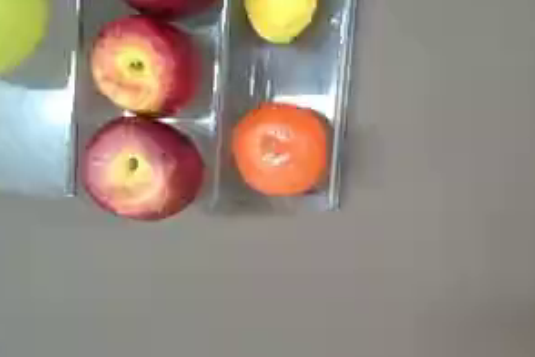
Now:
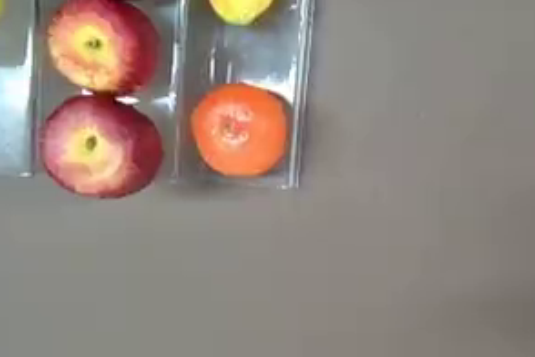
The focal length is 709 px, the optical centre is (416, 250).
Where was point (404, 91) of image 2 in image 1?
[446, 108]
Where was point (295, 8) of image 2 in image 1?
[335, 24]
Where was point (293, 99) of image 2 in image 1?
[334, 117]
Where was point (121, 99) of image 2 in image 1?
[161, 119]
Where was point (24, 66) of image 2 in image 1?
[67, 88]
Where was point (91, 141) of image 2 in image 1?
[133, 163]
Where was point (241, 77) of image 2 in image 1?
[280, 96]
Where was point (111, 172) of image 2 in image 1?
[153, 193]
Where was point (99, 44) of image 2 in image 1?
[141, 65]
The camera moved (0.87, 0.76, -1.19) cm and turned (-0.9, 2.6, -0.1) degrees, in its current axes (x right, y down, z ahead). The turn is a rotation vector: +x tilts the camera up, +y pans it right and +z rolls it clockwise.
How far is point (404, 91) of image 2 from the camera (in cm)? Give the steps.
In image 1: (446, 108)
Lens distortion: small
With the camera's turn undone = (446, 108) rotated by (0.9, -2.6, 0.1) degrees = (414, 97)
Shift in x = 414 - 404 = 10 px
Pixels from centre = 414 - 416 = -2 px
Depth = (focal length * move right - pixels from centre * move ahead) / shift = (709 * 0.87 - (-2) * (-1.19)) / 10 = (616.83 - 2.38) / 10 = 614.45 / 10 = 61.4 cm
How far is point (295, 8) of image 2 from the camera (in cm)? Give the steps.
In image 1: (335, 24)
Lens distortion: small
With the camera's turn undone = (335, 24) rotated by (0.9, -2.6, 0.1) degrees = (302, 10)
Shift in x = 302 - 295 = 7 px, too small to triangulate
Depth ≈ 60.2 cm
